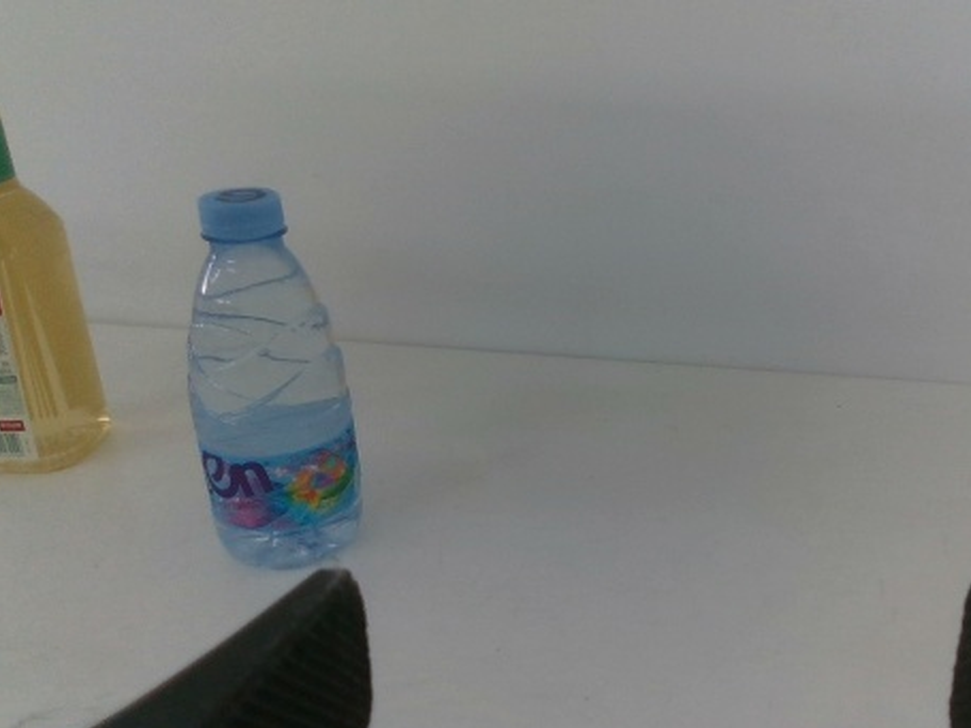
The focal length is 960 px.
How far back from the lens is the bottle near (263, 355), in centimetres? 39.7
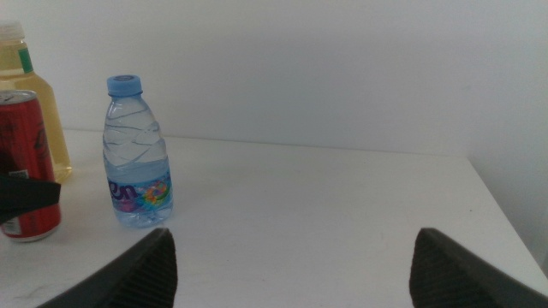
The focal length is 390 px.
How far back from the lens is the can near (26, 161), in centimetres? 38.5
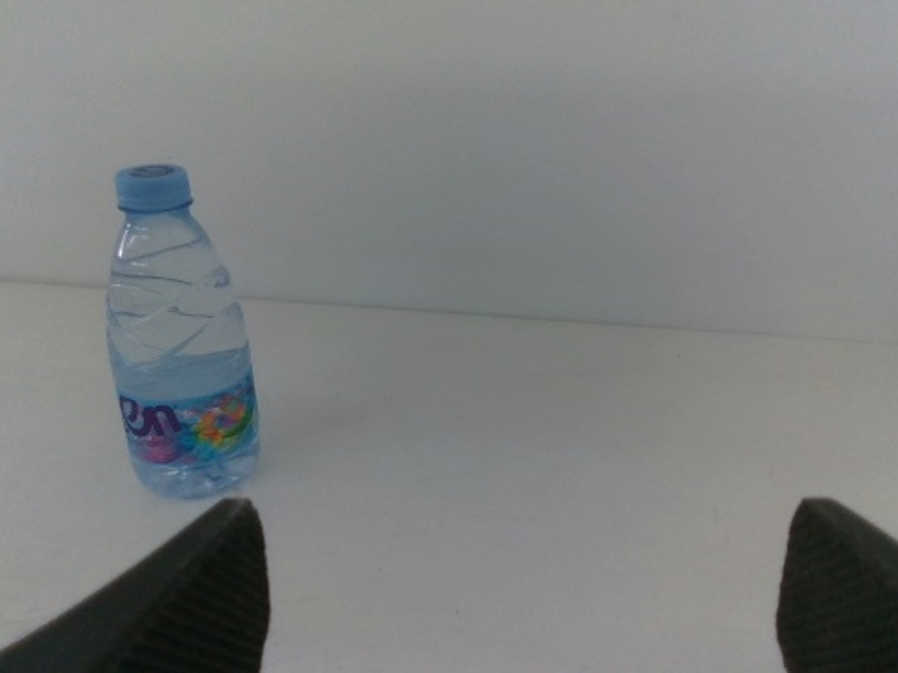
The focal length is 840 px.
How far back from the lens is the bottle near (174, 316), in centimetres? 39.8
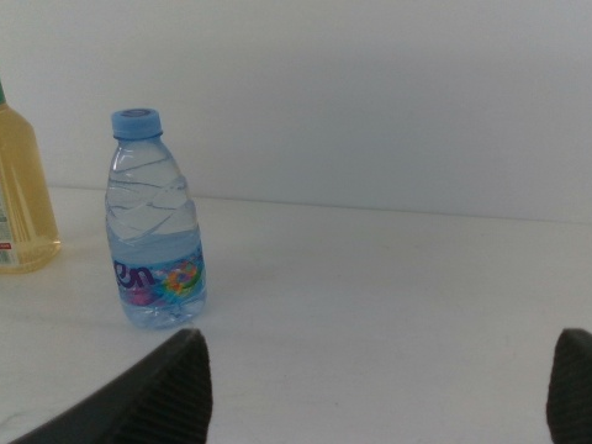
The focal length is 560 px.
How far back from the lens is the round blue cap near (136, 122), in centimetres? 38.2
